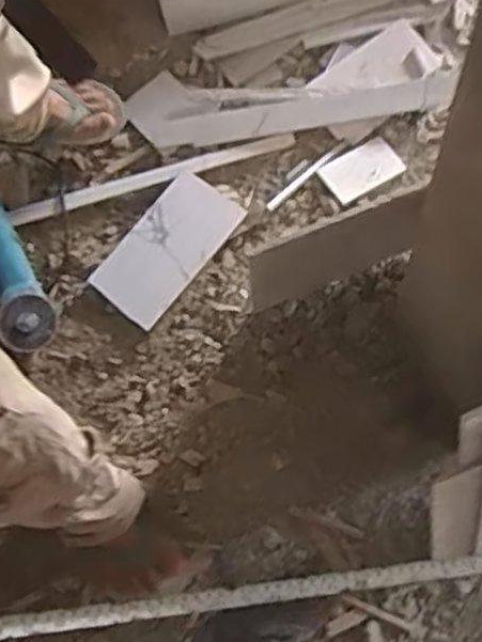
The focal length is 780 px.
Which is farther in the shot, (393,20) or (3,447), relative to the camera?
(393,20)

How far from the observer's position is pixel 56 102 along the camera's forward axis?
1285 mm

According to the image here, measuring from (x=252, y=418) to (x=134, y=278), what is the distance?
0.986 ft

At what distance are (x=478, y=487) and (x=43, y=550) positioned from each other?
64.9cm

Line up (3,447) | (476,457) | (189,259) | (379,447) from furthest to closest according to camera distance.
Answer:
(189,259) > (379,447) > (476,457) > (3,447)

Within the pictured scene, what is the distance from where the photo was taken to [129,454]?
47.24 inches

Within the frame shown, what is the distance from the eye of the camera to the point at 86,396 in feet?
4.08

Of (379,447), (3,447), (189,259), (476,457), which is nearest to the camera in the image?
(3,447)

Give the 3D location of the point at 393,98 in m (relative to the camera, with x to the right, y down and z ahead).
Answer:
(0.264, -0.380, 1.346)

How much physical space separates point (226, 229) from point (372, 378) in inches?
13.82

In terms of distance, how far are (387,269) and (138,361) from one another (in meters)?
0.42

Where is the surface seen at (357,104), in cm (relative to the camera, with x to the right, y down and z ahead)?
(20.2, -37.1, 135.5)

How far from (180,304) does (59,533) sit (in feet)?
1.29

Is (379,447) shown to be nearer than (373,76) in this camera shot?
Yes

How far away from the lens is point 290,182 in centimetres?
132.3

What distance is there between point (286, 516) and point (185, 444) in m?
0.19

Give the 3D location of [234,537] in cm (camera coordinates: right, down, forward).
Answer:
(-0.9, 32.0, 114.0)

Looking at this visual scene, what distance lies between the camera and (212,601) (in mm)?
653

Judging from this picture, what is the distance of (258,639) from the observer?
3.489 ft

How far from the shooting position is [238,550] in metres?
1.13

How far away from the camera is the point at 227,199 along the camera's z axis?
1.31 metres

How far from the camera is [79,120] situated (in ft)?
4.26
